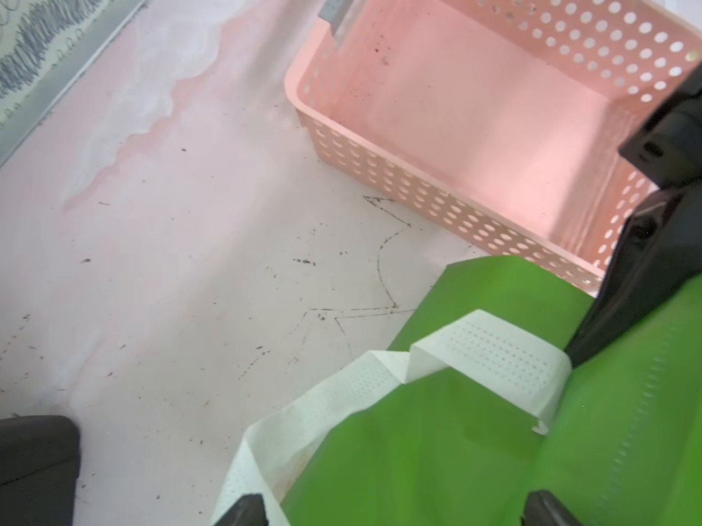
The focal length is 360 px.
Q: Will the fingertips go beyond the white strap at <489, 352> if the gripper is pushed forward 4 cm? Answer yes or no.
A: No
Q: If only the gripper can move, must it move right to line up with the white strap at <489, 352>? Answer yes or no.
A: Yes
Q: In the camera image, is the white strap at <489, 352> up or down from the pink perforated basket at <388, 175>?
A: Down
Q: Against the white strap at <489, 352> as a reference, what is the depth of the pink perforated basket at <388, 175> relative to the camera? Answer farther or closer.
A: Farther
